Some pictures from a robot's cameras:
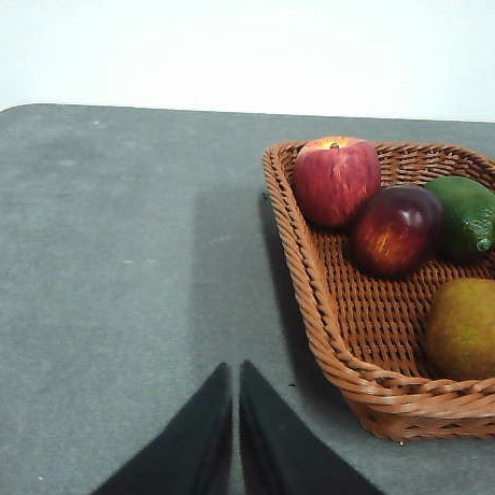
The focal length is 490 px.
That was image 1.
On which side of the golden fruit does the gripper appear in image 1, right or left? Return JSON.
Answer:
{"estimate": "left"}
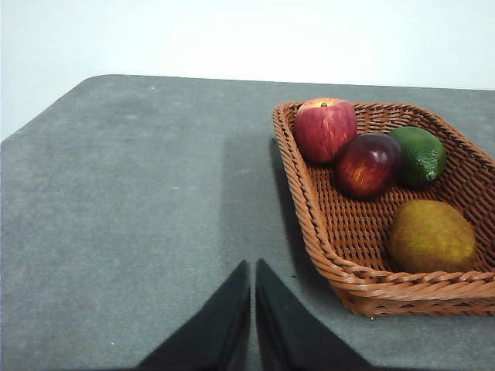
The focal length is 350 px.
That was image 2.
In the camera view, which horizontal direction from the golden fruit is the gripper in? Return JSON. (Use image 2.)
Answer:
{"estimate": "left"}
